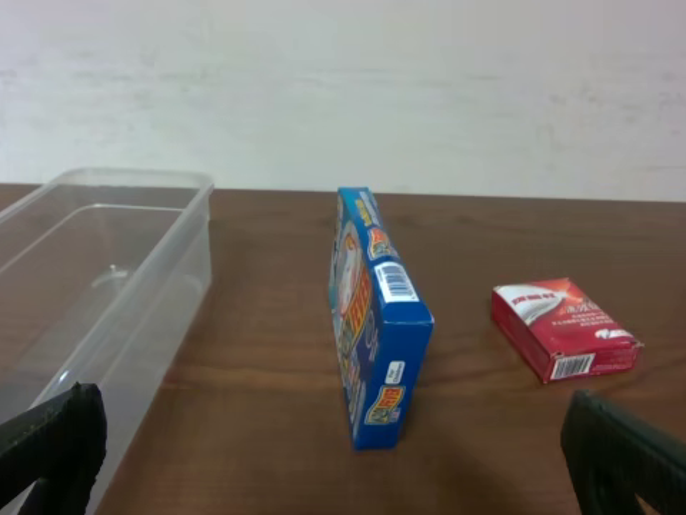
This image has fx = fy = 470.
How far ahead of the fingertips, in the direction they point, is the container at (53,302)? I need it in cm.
Estimated 24.9 centimetres.
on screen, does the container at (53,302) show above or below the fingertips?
The container at (53,302) appears above the fingertips in the photo.
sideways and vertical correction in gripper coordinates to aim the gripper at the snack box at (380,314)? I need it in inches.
The in-plane displacement from the gripper axis to the snack box at (380,314) amounts to 0.9 inches to the right and 2.3 inches down.
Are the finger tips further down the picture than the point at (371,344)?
Yes.
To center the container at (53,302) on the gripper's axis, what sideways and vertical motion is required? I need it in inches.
Go 9.0 inches to the left and 4.6 inches down.
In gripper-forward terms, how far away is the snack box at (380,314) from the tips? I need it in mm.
136 millimetres along the approach axis.
